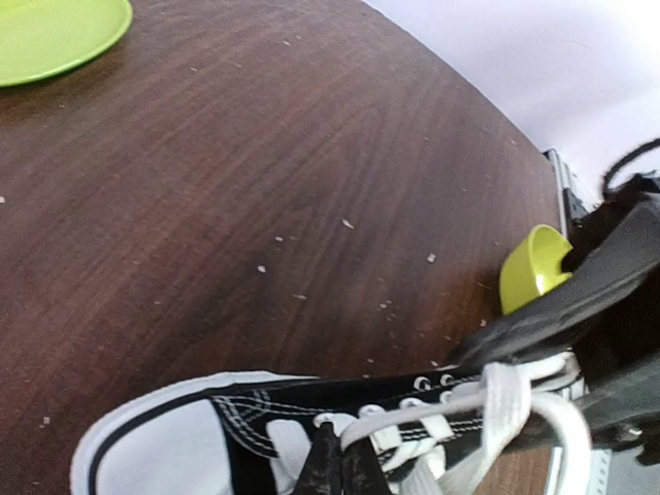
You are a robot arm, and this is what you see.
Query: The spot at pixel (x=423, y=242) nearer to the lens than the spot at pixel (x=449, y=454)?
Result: No
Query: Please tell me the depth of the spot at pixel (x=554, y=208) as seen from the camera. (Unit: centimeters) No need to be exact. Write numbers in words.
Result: Forty-one centimetres
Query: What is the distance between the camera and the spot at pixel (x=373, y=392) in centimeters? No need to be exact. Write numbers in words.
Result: Fourteen centimetres
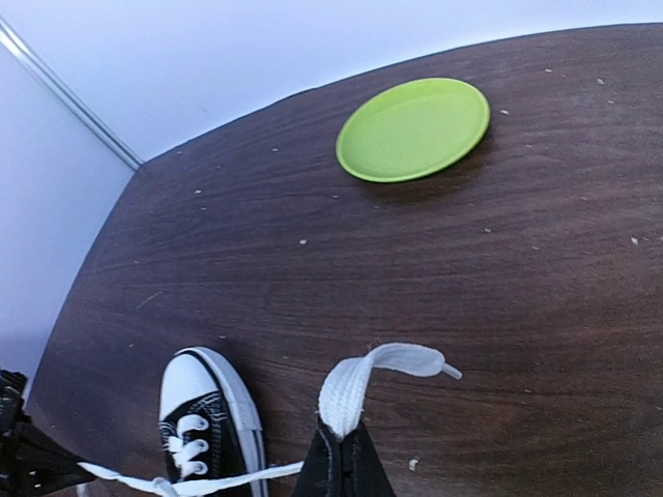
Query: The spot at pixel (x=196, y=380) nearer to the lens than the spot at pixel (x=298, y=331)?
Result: Yes
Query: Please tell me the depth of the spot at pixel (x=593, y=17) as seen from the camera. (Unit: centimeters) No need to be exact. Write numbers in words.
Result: Thirty centimetres
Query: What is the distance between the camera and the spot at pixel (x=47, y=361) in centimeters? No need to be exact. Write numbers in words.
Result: Forty-seven centimetres
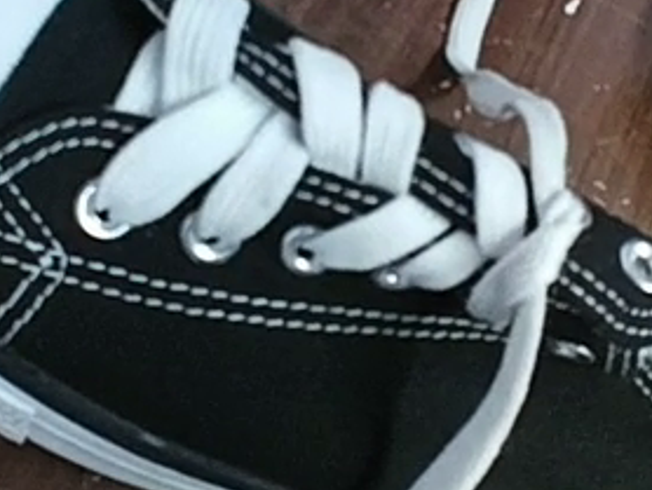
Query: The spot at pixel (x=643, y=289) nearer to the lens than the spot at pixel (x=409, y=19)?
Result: Yes
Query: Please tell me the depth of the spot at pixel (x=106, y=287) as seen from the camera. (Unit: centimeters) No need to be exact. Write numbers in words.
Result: Twelve centimetres
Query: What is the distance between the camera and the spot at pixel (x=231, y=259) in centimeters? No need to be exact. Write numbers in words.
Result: Twelve centimetres
